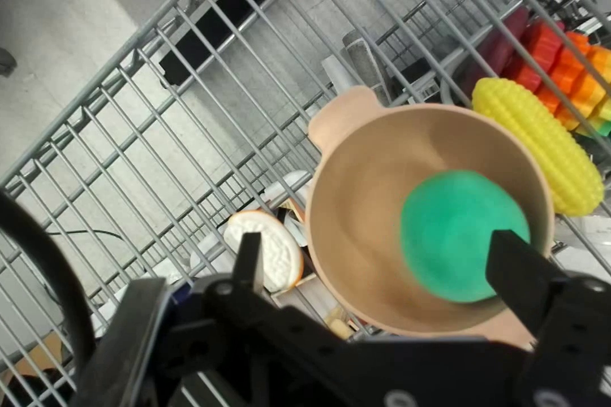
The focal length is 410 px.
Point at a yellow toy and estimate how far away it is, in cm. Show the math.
Pixel: (538, 144)
Endpoints: (487, 77), (592, 210)
Size in pixels = √((592 - 487)² + (210 - 77)²) = 169 px
Actual size ≈ 9.0 cm
Distance from the camera = focal length · actual size / size in pixels = 410 · 9.0 / 169 = 21.8 cm
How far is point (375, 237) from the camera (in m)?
0.256
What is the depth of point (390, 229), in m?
0.254
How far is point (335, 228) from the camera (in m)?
0.247
